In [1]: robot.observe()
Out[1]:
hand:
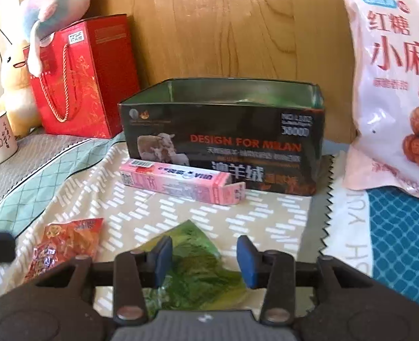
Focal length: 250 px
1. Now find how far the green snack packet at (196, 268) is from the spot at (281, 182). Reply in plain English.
Taking depth into account, the spot at (281, 182) and the green snack packet at (196, 268) are 4.6 inches apart.
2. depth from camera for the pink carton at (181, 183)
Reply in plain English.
The pink carton at (181, 183) sits 8.9 inches from the camera.
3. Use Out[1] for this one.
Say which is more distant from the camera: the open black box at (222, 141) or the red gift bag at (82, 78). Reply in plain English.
Between the open black box at (222, 141) and the red gift bag at (82, 78), the greater distance from the camera belongs to the red gift bag.
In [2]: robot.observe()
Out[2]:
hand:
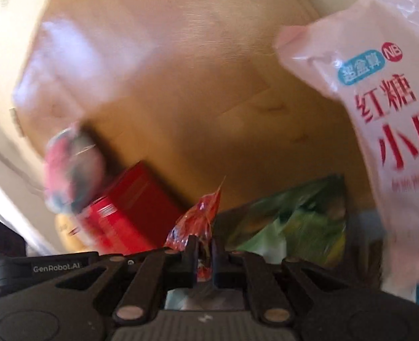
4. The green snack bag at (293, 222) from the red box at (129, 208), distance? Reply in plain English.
The green snack bag at (293, 222) and the red box at (129, 208) are 10.2 inches apart.
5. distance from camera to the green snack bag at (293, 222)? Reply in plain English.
The scene depth at the green snack bag at (293, 222) is 9.2 inches.
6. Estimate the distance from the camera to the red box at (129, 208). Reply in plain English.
The camera is separated from the red box at (129, 208) by 15.1 inches.
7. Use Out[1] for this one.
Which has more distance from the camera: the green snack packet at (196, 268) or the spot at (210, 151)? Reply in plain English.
Of the spot at (210, 151) and the green snack packet at (196, 268), the one farther from the camera is the spot at (210, 151).
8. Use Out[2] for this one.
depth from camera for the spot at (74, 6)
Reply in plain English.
The camera's distance to the spot at (74, 6) comes out to 11.0 inches.
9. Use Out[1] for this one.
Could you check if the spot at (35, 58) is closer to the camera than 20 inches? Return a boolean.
true
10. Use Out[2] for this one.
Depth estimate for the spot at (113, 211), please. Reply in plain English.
The depth of the spot at (113, 211) is 14.7 inches.
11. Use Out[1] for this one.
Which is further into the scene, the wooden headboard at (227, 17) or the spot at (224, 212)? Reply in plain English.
Of the pair the wooden headboard at (227, 17) and the spot at (224, 212), the one farther out is the wooden headboard at (227, 17).
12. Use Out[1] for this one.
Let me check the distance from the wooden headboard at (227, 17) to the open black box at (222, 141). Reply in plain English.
From the wooden headboard at (227, 17) to the open black box at (222, 141) it is 8.3 inches.
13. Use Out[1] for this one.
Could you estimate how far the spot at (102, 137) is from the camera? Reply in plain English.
The camera's distance to the spot at (102, 137) comes out to 15.3 inches.
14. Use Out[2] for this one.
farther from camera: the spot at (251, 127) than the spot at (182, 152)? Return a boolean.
false
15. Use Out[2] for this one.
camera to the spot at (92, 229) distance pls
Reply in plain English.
The z-distance from the camera to the spot at (92, 229) is 16.7 inches.
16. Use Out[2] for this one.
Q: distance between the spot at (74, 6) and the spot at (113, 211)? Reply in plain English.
The spot at (74, 6) and the spot at (113, 211) are 13.4 inches apart.
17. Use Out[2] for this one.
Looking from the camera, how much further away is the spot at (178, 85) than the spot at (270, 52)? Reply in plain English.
The spot at (178, 85) is more remote from the camera than the spot at (270, 52) by 3.0 inches.
